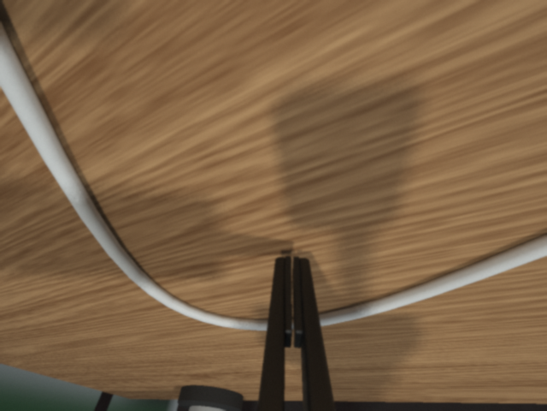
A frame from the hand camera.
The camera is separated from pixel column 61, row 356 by 320 mm.
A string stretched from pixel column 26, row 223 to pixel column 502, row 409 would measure 572 mm.
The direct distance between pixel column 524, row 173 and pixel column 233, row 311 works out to 161 mm.
